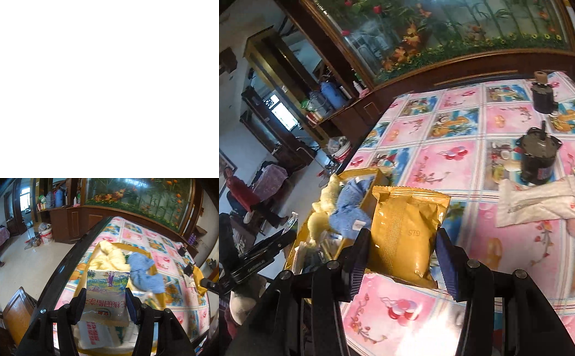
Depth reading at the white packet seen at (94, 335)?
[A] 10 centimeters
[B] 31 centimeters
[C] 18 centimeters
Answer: A
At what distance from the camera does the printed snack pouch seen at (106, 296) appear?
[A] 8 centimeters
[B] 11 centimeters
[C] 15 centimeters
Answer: B
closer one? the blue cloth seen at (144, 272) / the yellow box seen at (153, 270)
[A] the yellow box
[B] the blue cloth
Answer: B
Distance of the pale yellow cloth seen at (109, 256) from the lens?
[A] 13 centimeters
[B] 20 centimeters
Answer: B
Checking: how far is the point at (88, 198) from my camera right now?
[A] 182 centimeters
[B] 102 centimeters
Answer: B
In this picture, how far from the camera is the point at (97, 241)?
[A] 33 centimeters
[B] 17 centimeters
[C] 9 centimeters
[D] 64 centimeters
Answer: A
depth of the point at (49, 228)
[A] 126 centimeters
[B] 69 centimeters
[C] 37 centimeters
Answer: A
